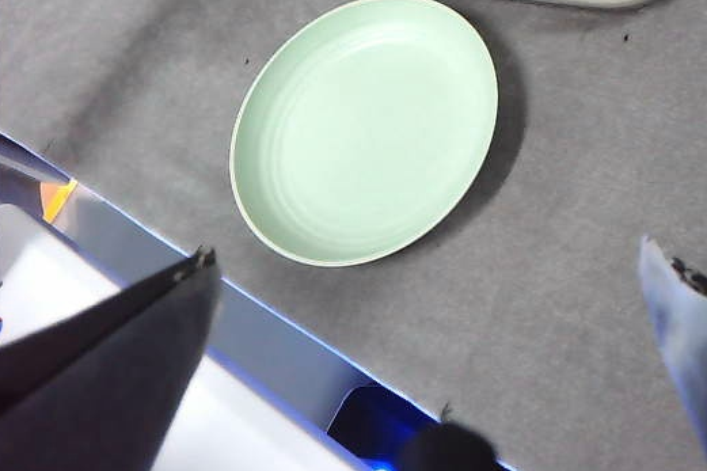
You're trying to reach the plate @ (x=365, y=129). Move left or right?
That's left.

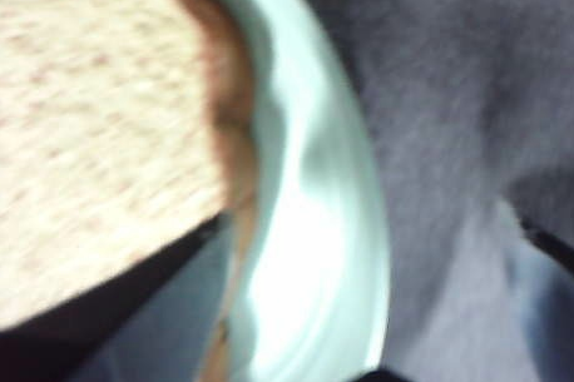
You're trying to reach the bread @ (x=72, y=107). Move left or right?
That's left.

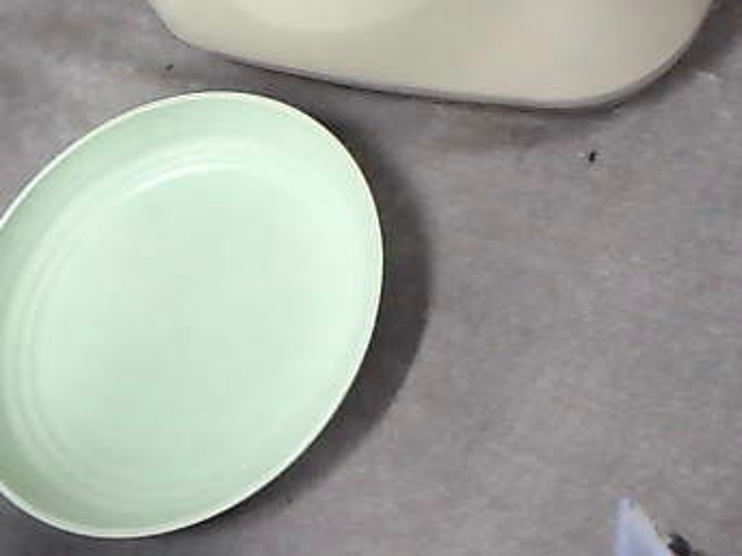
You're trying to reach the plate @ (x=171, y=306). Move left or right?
That's left.

